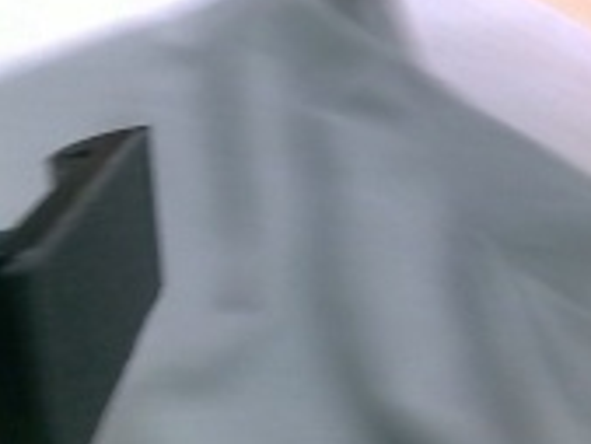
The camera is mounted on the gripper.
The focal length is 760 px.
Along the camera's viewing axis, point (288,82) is 0.296 m out.
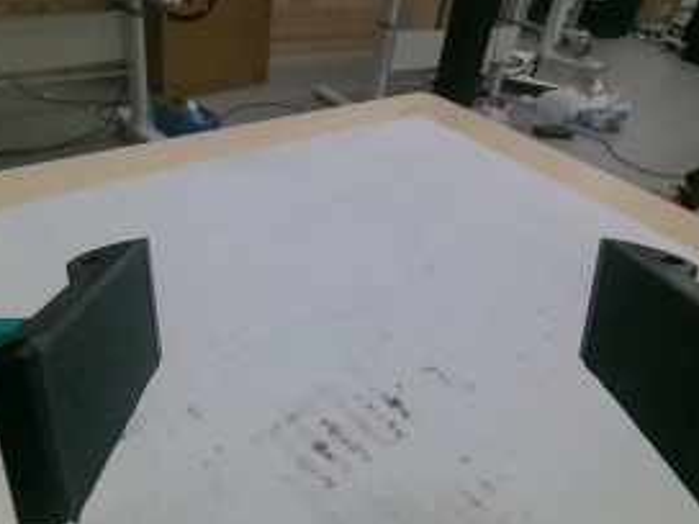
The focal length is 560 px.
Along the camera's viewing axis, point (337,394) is 0.273 m out.
